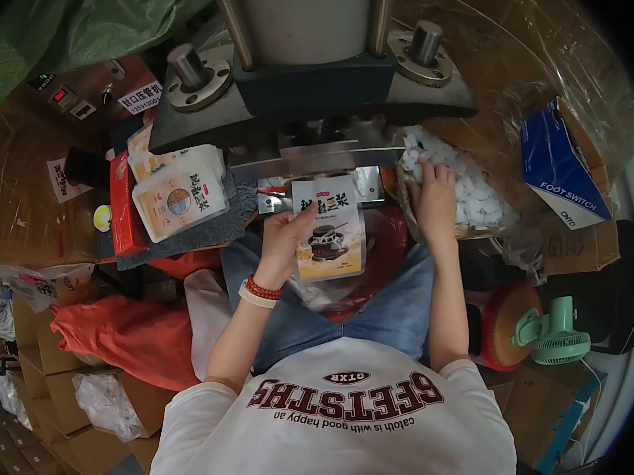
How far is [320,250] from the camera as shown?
35.7 centimetres

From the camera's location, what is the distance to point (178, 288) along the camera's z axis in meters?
1.079

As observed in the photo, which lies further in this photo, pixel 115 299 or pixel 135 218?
pixel 115 299

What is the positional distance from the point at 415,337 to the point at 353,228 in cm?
32.8

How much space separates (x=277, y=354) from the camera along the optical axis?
0.484 meters

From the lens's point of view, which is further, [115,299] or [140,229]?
[115,299]

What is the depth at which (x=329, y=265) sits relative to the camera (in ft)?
1.191

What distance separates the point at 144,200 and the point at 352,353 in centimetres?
47.6

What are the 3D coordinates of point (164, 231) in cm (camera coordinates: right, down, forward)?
(-29.5, -1.3, 40.7)

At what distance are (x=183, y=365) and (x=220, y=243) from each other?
0.623m

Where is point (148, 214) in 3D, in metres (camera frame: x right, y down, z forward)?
(-0.328, -0.049, 0.395)

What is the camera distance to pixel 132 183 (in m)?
0.385

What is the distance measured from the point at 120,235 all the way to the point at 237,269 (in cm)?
28.9

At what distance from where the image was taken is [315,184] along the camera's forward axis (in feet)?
1.217

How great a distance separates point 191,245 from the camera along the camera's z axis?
405mm

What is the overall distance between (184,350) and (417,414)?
841mm

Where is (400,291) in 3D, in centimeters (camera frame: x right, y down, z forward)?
(20.4, 12.7, 55.4)

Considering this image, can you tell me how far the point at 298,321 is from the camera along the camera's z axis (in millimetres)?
539

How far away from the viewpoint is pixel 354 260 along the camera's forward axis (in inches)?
14.44

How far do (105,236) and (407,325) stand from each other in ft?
2.403
